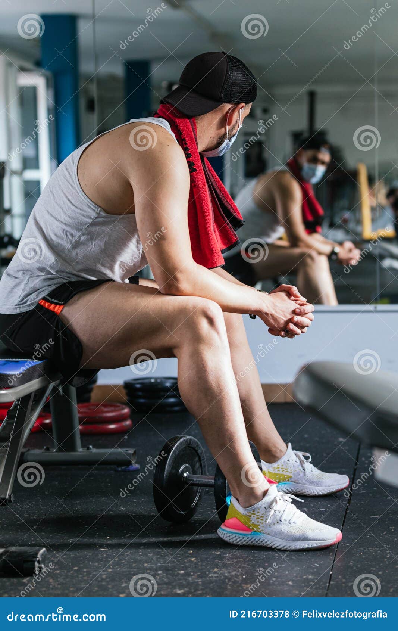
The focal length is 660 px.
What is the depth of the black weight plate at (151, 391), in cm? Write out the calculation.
Edges: (124, 390), (178, 390)
Real span ≈ 25.7 cm
Apparent span = 178 - 124 = 54 px
Depth = focal length · real span / apparent span = 660 · 25.7 / 54 = 314.1 cm
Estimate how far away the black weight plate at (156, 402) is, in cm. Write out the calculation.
Edges: (129, 403), (183, 402)
Real span ≈ 26.1 cm
Apparent span = √((183 - 129)² + (403 - 402)²) = 54 px
Depth = focal length · real span / apparent span = 660 · 26.1 / 54 = 319.0 cm
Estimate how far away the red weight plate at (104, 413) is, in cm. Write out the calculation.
Edges: (77, 413), (130, 412)
Real span ≈ 22.6 cm
Apparent span = √((130 - 77)² + (413 - 412)²) = 53 px
Depth = focal length · real span / apparent span = 660 · 22.6 / 53 = 281.4 cm
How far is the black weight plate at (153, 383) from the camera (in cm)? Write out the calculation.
Edges: (123, 383), (177, 383)
Real span ≈ 25.5 cm
Apparent span = 177 - 123 = 54 px
Depth = focal length · real span / apparent span = 660 · 25.5 / 54 = 311.7 cm
